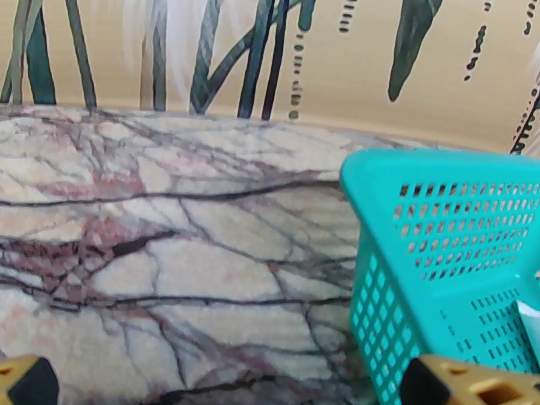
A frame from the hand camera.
So is the green basket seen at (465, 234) left of the fingers, or right of them?
right
Approach-axis distance from fingertips to the green basket, please. Measure in centimetres. Just the number.
13.0
